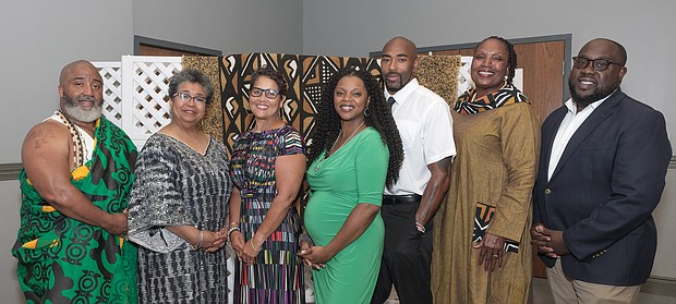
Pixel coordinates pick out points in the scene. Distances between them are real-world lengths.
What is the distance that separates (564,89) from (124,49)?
357 cm

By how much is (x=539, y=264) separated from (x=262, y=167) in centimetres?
335

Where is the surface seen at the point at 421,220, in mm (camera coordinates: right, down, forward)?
(360, 296, 2248)

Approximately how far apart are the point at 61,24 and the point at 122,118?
78 cm

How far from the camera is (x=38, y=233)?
221 centimetres

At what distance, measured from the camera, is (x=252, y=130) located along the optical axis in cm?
226

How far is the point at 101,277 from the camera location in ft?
7.38

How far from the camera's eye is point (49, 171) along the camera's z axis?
2066mm

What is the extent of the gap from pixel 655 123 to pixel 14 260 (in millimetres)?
3552

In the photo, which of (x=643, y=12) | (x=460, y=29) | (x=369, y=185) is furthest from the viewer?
(x=460, y=29)

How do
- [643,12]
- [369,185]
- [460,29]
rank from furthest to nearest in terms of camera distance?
[460,29], [643,12], [369,185]

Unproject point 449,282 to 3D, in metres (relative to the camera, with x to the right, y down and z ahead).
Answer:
(0.50, 0.59, 2.35)

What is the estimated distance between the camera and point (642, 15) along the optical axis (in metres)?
4.12

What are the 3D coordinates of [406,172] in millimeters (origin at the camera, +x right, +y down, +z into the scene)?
(300, 91, 2295)

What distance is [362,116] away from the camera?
214 cm

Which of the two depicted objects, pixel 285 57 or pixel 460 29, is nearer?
pixel 285 57

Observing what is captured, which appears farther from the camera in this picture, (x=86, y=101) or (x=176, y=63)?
(x=176, y=63)

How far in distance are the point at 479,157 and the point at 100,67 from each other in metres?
2.46

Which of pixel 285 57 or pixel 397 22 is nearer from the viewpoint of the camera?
pixel 285 57

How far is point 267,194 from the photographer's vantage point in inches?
84.7

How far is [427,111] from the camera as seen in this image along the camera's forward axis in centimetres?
231

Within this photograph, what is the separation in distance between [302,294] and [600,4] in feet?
11.8

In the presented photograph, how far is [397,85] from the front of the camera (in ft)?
7.92
